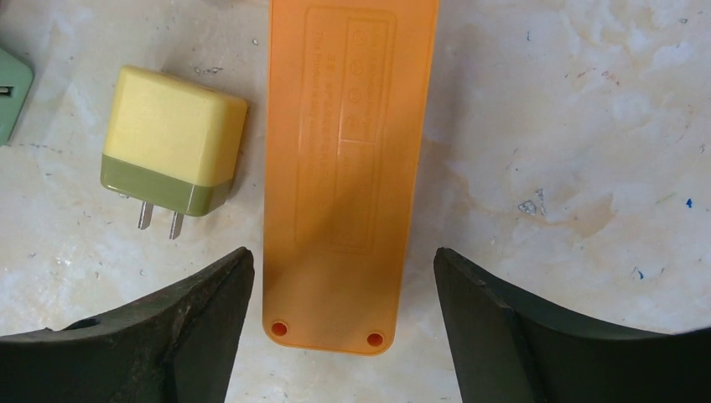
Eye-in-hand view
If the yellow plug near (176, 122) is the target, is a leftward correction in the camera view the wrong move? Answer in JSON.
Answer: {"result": "no"}
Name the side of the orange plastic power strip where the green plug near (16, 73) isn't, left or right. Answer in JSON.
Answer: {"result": "right"}
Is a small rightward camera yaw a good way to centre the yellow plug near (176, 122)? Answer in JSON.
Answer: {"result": "no"}
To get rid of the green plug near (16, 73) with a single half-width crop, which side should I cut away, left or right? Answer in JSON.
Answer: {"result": "left"}
